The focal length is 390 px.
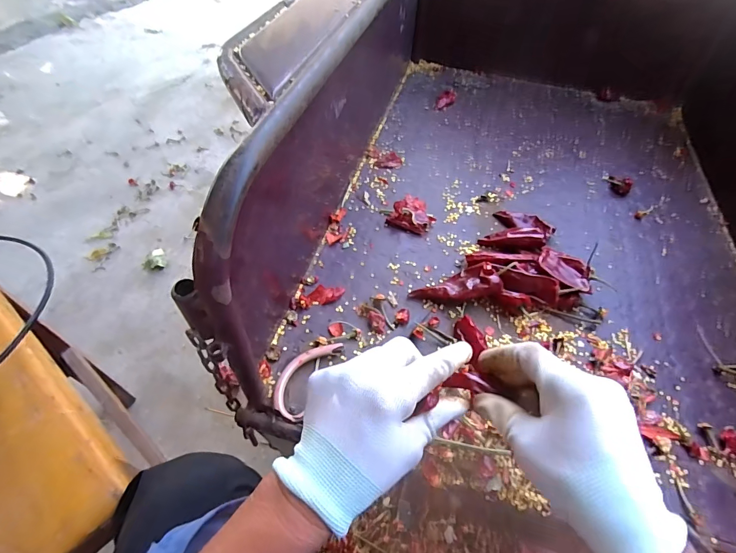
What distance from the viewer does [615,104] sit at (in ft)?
2.485

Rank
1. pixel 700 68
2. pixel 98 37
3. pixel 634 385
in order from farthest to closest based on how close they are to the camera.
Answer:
1. pixel 98 37
2. pixel 700 68
3. pixel 634 385

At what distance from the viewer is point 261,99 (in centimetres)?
27.9

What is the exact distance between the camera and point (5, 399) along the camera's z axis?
0.340 meters

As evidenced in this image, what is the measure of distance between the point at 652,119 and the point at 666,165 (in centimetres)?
14.4

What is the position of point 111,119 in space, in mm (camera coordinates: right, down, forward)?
(-870, -532, 1324)

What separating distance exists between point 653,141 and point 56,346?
1.023 metres

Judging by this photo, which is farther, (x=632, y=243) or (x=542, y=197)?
(x=542, y=197)

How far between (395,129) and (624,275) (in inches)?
16.19

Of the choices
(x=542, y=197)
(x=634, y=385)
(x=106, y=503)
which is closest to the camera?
(x=106, y=503)

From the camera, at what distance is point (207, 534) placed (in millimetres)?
257

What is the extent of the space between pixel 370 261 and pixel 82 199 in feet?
3.357

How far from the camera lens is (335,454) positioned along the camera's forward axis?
0.805 feet

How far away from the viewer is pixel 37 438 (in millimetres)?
333

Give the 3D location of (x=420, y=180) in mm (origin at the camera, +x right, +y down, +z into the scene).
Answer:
(80, -143, 587)

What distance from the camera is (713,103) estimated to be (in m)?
0.673

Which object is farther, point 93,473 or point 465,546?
point 465,546

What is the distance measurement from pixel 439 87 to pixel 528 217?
0.383 meters

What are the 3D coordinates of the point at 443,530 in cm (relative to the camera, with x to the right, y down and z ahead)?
(12.1, 40.7, 62.6)

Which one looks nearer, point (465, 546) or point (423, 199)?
point (423, 199)

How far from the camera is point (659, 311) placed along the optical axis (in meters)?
0.461

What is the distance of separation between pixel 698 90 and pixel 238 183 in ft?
2.758

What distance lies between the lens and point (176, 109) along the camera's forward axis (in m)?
1.344
